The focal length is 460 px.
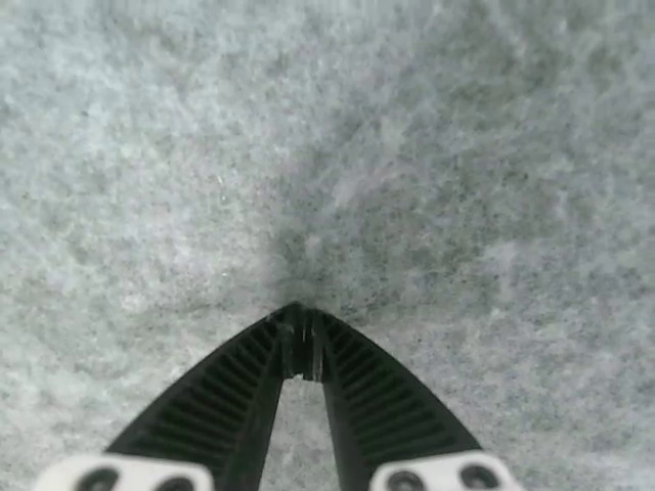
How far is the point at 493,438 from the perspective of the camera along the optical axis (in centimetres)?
13.1

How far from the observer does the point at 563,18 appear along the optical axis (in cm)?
9.6

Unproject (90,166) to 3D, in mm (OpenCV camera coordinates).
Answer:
(-55, -17, 111)

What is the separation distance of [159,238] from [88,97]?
36mm

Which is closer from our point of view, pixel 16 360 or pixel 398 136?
pixel 398 136

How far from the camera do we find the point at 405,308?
0.119 m

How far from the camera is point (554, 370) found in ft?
0.406

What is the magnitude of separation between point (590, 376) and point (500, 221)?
0.052 meters

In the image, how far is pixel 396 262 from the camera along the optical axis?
4.52 inches

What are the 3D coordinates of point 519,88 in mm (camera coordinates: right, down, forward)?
(43, -33, 101)

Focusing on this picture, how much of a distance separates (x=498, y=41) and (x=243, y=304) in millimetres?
85

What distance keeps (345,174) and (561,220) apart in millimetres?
52

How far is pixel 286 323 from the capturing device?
0.356 feet

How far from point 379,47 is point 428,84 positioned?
0.52 inches

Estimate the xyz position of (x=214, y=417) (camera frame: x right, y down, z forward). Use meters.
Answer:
(-0.020, 0.033, 0.088)

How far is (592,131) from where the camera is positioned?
0.338 ft

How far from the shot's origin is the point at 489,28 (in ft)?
0.319

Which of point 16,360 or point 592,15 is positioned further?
point 16,360

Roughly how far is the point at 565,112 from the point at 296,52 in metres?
0.060

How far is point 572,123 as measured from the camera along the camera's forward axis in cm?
10.3

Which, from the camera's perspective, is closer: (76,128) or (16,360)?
(76,128)
